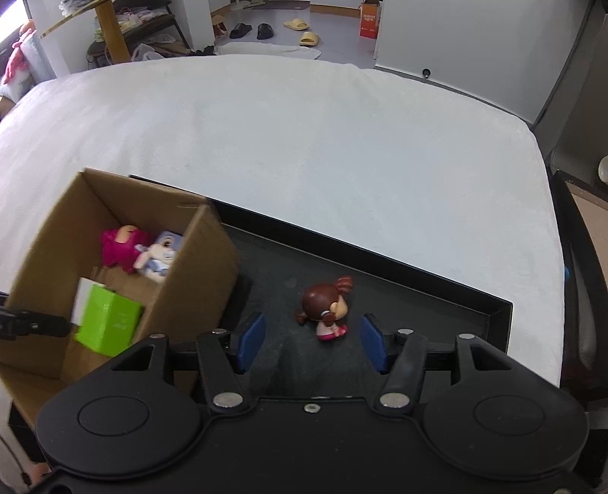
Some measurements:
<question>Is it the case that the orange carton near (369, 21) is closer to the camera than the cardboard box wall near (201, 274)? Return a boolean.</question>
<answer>False</answer>
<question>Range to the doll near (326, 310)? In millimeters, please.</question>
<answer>203</answer>
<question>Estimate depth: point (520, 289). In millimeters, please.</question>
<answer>232</answer>
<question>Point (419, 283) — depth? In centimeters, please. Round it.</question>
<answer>23</answer>
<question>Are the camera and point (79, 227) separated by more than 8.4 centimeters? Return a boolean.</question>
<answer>True</answer>
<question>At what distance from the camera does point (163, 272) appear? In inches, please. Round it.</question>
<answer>8</answer>
